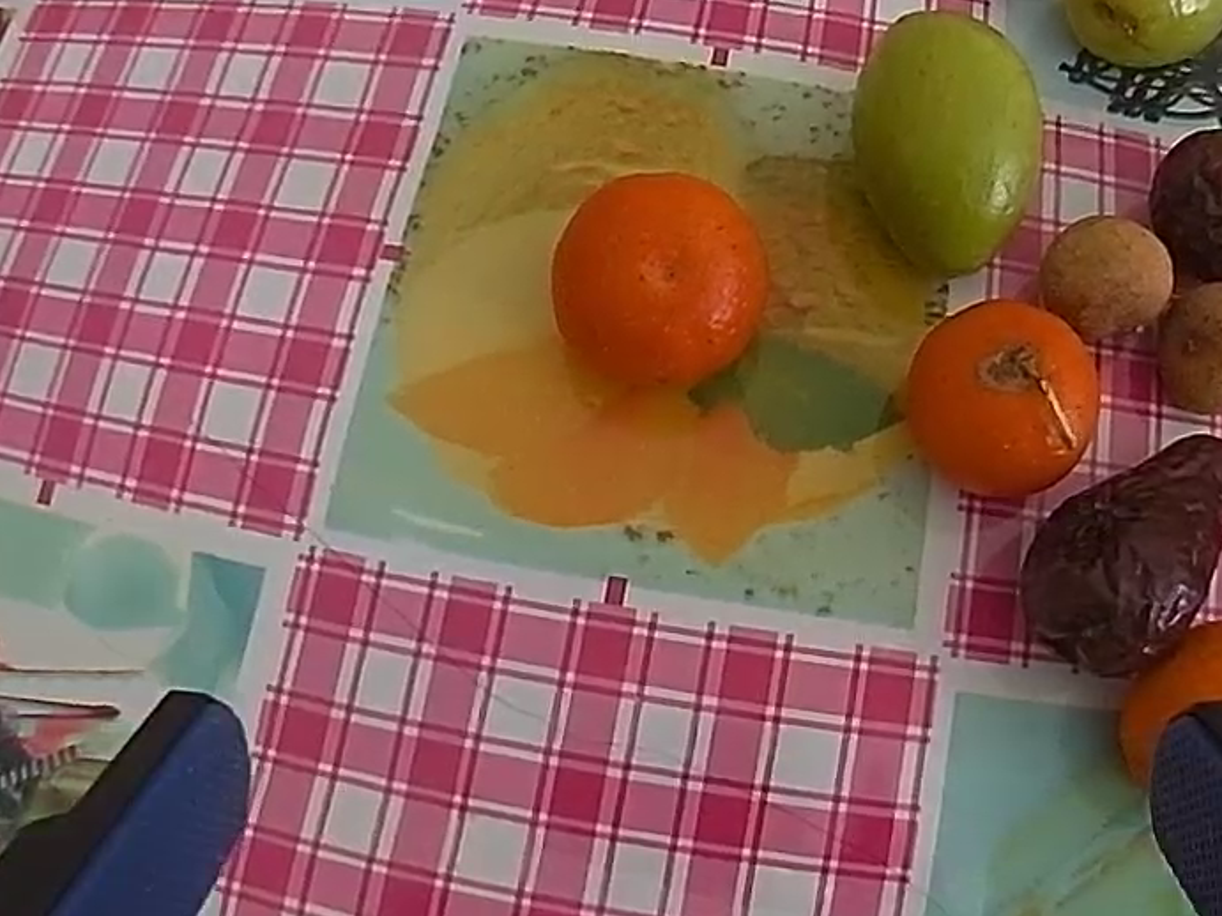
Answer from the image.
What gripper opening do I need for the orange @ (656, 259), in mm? 38
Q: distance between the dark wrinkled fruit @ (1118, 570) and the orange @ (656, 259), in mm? 95
